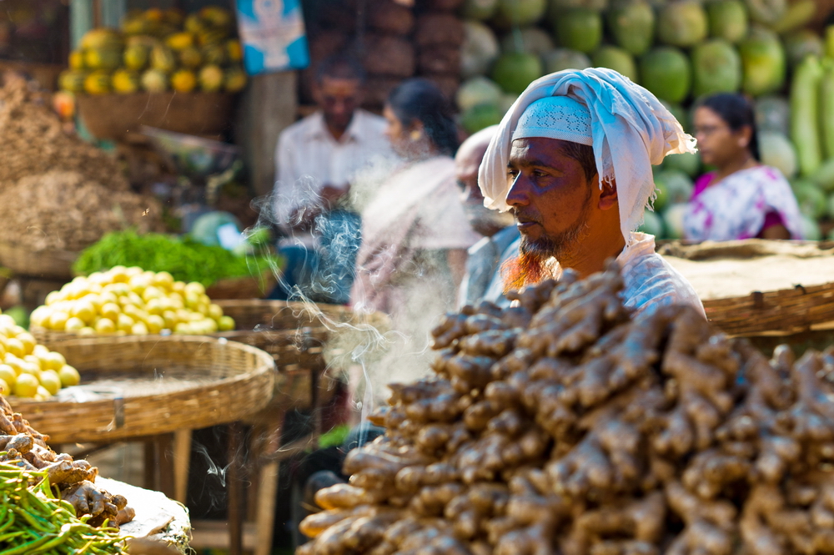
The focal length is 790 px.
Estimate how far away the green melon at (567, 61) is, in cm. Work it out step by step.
Edge pixels: (544, 65), (589, 60)
True size ≈ 31.9 cm
Size in the image = √((589 - 544)² + (65 - 60)²) = 45 px
Distance = focal length · true size / size in the image = 790 · 31.9 / 45 = 560.0 cm
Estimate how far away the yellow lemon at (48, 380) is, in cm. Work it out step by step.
Edge pixels: (51, 369), (51, 394)
True size ≈ 8.7 cm
Size in the image = 394 - 369 = 25 px
Distance = focal length · true size / size in the image = 790 · 8.7 / 25 = 274.9 cm
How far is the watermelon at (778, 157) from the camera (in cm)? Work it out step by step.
Edge pixels: (760, 131), (790, 178)
True size ≈ 39.2 cm
Size in the image = √((790 - 760)² + (178 - 131)²) = 56 px
Distance = focal length · true size / size in the image = 790 · 39.2 / 56 = 553.0 cm
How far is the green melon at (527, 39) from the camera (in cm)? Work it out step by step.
Edge pixels: (501, 40), (554, 45)
True size ≈ 38.4 cm
Size in the image = √((554 - 501)² + (45 - 40)²) = 53 px
Distance = focal length · true size / size in the image = 790 · 38.4 / 53 = 572.4 cm
